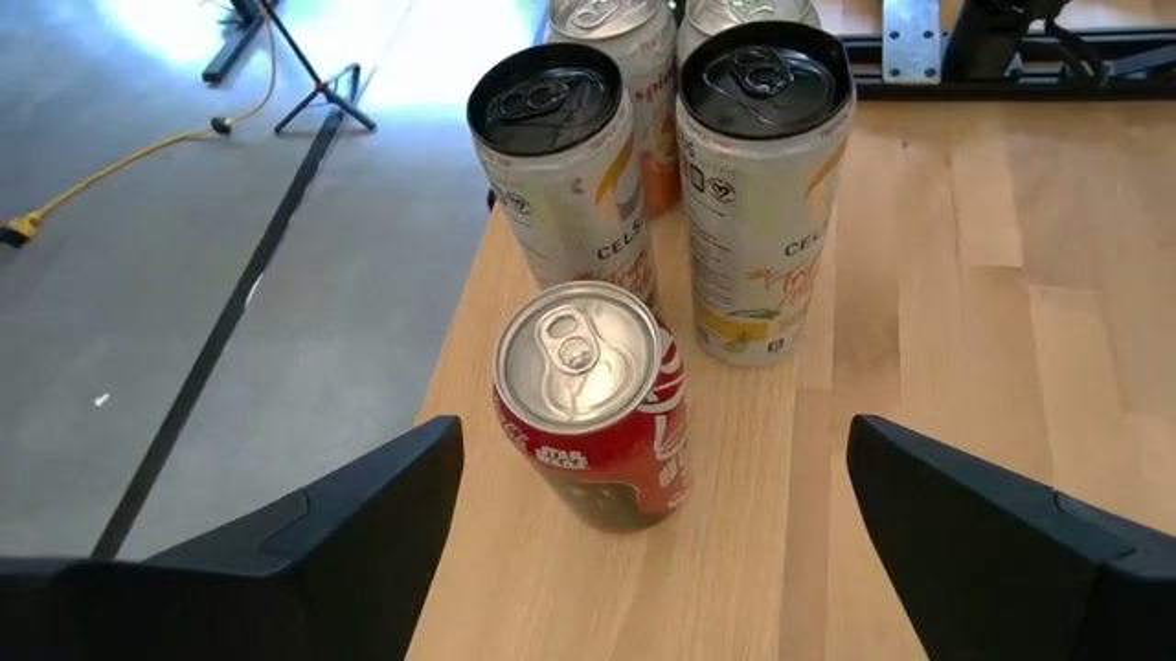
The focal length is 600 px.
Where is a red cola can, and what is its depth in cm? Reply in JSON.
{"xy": [598, 414], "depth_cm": 17.6}
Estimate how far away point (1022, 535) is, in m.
0.066
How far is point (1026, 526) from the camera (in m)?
0.066
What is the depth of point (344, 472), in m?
0.080
